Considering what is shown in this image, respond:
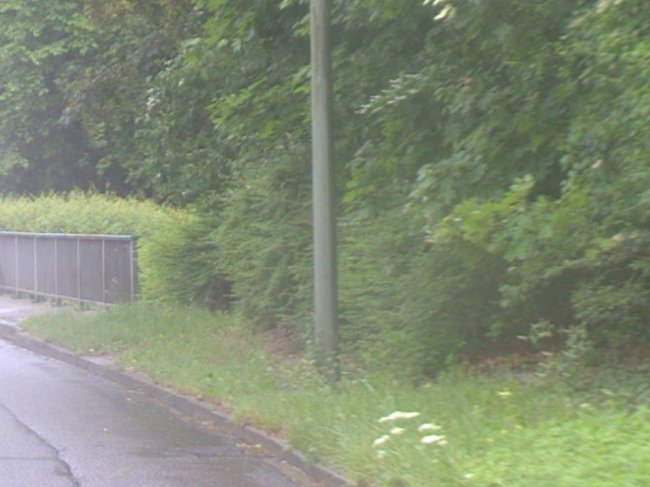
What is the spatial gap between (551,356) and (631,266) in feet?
12.2

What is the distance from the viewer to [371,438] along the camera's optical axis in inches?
705

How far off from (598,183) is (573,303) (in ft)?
6.60

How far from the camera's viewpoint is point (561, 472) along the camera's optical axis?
1534cm

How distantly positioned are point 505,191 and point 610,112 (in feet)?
9.40

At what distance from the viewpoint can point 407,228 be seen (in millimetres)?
26861

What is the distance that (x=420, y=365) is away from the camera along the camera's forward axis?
22862 millimetres

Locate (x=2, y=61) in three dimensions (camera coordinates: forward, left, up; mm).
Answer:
(62287, 6176, 3469)

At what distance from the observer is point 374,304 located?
86.9 feet

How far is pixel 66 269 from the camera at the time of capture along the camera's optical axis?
4730cm

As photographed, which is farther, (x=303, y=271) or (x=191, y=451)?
(x=303, y=271)

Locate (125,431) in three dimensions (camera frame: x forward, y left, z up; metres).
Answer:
(22.87, 1.40, -1.31)

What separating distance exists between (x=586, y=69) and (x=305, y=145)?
8912mm

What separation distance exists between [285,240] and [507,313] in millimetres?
6322

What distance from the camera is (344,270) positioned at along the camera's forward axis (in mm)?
27671

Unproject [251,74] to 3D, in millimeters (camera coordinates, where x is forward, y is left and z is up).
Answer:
(34564, 780, 1783)

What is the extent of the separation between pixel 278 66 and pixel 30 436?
1221 centimetres

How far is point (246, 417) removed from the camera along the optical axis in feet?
77.6

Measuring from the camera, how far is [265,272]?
31.3m
